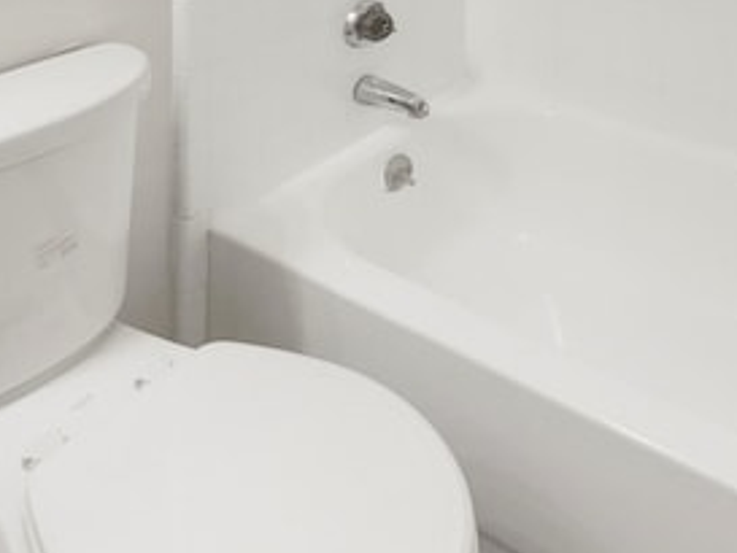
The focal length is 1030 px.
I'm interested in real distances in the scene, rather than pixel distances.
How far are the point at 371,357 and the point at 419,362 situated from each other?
0.32 ft

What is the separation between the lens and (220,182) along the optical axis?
1.63m

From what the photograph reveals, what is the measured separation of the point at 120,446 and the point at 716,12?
1.21m

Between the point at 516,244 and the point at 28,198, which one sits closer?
the point at 28,198

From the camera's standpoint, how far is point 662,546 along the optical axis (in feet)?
4.07

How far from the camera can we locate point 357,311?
147cm

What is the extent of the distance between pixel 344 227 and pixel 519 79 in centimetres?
53

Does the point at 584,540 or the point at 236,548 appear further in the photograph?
the point at 584,540

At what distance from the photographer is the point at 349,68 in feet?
5.90

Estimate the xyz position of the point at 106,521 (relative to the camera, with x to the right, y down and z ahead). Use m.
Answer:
(-0.25, 0.23, 1.03)

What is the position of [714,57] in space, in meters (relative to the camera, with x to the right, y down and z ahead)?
(0.61, -0.38, 1.73)

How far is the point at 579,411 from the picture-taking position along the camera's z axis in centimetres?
124

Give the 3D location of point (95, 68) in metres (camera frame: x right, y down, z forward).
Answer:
(-0.34, -0.26, 1.30)

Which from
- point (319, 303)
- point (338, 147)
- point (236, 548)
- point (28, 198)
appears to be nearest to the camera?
point (236, 548)

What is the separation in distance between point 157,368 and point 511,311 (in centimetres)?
80

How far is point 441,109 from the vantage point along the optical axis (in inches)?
77.5

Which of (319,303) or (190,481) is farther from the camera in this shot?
(319,303)

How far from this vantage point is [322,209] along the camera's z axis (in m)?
1.69

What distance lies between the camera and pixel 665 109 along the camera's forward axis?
1833 millimetres

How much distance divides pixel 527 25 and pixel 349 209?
0.55 meters

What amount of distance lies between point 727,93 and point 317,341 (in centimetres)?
84

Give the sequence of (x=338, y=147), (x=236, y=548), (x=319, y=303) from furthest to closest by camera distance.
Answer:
(x=338, y=147) > (x=319, y=303) > (x=236, y=548)

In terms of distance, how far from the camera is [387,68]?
74.5 inches
